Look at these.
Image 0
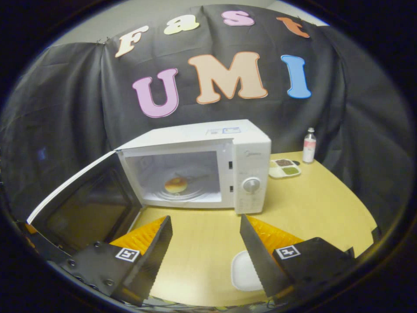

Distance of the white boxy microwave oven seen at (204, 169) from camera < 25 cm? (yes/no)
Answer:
No
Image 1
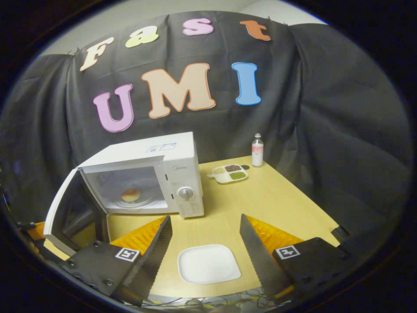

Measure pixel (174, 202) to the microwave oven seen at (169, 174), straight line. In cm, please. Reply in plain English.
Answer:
The distance is about 14.8 cm.
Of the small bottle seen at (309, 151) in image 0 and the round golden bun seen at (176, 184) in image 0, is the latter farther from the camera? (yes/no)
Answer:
No
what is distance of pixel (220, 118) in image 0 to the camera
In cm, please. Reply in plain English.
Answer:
Roughly 70.5 cm.
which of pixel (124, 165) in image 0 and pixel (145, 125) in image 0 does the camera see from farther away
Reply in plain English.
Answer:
Pixel (145, 125) in image 0, I'd say.
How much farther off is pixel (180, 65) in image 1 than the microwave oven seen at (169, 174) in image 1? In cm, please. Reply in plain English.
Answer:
Roughly 25.2 cm farther from the camera.
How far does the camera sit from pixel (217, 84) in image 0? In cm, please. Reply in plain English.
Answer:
I'd estimate 62.3 cm.
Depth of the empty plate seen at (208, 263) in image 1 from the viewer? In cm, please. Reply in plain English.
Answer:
Around 25.2 cm.
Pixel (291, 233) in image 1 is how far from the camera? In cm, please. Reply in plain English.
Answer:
It's about 29.9 cm away.
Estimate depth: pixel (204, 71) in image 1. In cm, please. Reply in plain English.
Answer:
The camera is 63.6 cm from pixel (204, 71) in image 1.
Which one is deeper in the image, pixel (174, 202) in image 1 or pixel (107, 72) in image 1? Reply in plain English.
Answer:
Looks like pixel (107, 72) in image 1.
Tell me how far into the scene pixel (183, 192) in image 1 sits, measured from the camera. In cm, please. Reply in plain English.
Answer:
Maybe 36.8 cm.
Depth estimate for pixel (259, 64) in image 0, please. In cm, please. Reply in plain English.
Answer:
Roughly 54.3 cm.
